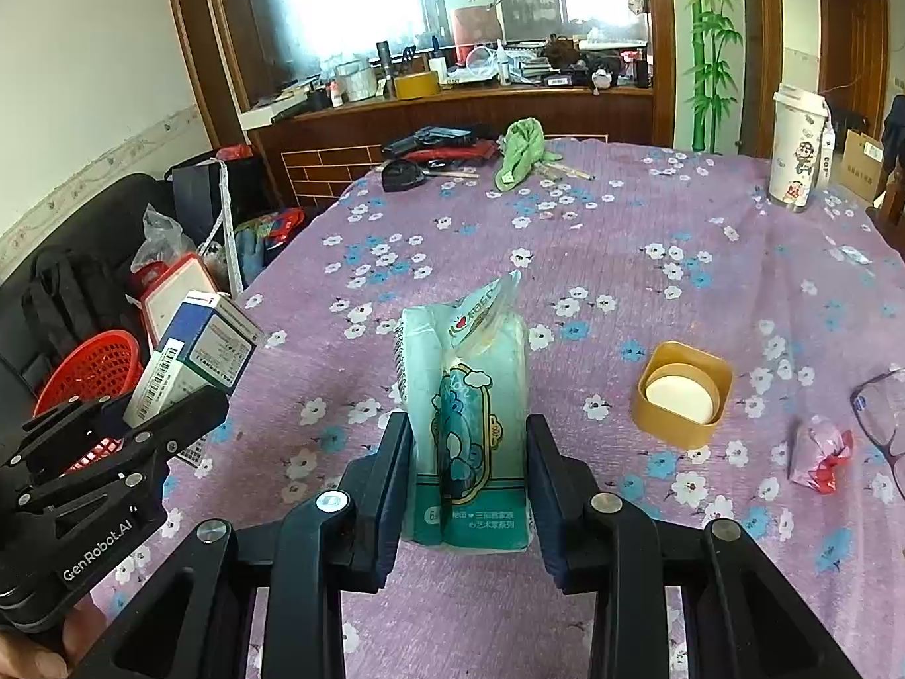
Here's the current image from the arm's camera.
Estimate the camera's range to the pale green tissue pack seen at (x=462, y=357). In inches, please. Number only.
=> 4.5
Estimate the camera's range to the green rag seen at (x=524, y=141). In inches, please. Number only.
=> 23.2
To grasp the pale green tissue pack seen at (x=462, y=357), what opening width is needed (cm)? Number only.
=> 3.2
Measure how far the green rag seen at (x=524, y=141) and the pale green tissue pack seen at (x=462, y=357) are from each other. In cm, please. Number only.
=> 56.3
